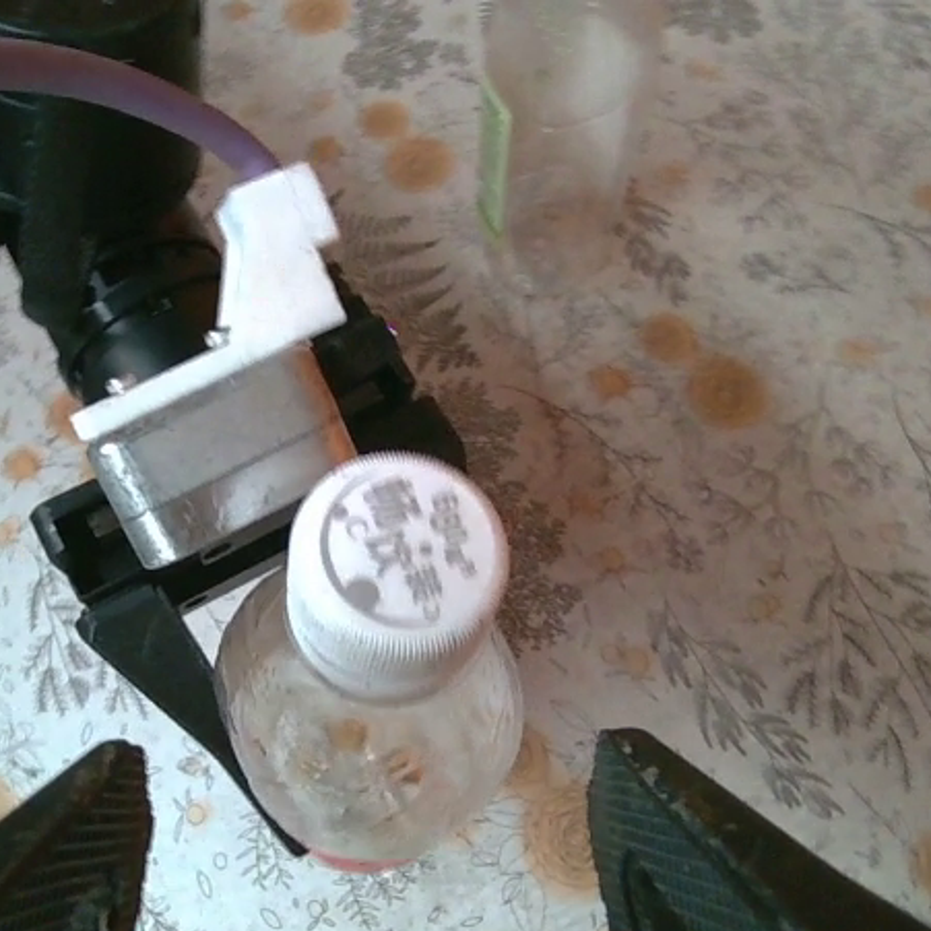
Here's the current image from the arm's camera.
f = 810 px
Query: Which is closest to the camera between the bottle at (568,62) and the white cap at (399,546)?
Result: The white cap.
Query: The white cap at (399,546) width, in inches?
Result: 1.1 in.
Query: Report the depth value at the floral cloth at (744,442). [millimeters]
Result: 382 mm.
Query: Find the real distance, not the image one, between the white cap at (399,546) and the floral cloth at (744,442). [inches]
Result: 13.1 in.
